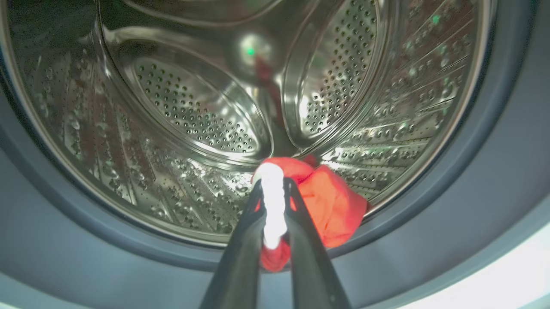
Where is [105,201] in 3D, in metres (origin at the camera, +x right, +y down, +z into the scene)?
(-0.171, 0.051, 0.205)

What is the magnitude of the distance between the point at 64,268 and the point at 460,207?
27.0cm

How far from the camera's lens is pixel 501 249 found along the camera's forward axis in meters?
0.11

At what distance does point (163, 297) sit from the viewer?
0.585 feet

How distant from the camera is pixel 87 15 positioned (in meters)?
0.22

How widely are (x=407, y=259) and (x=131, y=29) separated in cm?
39.5

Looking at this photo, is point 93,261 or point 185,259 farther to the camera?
point 185,259

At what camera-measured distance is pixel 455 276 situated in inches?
5.02

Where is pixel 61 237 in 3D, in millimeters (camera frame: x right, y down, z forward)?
(-154, 62, 142)

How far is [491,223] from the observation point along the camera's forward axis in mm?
111

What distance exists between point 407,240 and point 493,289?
0.07 m

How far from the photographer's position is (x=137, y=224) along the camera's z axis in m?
0.22

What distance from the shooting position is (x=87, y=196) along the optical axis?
0.18 meters

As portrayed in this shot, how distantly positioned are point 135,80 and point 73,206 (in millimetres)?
203

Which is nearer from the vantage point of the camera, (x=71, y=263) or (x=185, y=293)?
(x=71, y=263)

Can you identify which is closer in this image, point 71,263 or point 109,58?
point 71,263

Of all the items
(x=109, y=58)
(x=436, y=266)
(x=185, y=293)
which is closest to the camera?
(x=436, y=266)

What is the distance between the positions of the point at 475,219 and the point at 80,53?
396 mm

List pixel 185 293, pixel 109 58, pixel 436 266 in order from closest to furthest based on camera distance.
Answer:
pixel 436 266
pixel 185 293
pixel 109 58

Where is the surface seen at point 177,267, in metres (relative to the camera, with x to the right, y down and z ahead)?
(-0.099, 0.118, 0.208)

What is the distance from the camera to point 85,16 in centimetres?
21.9

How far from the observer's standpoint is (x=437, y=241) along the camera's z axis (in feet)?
0.47

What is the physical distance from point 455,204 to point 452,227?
1.5 cm
